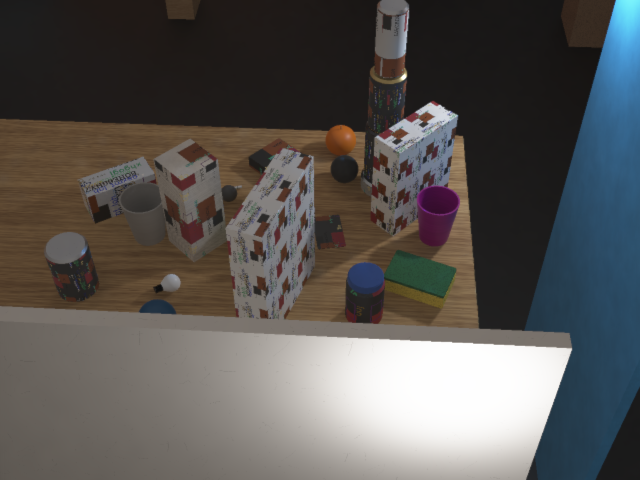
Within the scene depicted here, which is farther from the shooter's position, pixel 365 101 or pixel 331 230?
pixel 365 101

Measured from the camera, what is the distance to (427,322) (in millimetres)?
1467

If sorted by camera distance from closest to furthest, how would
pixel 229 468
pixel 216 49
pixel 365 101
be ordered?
pixel 229 468 → pixel 365 101 → pixel 216 49

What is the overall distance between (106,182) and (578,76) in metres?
2.177

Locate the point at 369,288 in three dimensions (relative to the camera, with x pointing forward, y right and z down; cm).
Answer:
(138.1, 8.1, 7.9)

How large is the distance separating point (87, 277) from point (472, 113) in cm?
192.3

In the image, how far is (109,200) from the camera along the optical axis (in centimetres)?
161.7

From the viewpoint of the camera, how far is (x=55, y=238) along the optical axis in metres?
1.458

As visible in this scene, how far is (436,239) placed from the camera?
5.162 feet

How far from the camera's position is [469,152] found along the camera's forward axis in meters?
2.907

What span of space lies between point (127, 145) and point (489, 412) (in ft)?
3.627

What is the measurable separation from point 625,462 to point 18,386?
1611mm

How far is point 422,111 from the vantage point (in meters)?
1.540

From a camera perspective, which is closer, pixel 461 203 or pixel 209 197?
pixel 209 197

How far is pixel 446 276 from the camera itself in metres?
1.494

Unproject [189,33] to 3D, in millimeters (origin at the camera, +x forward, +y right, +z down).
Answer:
(3426, -529, -837)

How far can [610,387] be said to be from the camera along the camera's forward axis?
4.954 ft
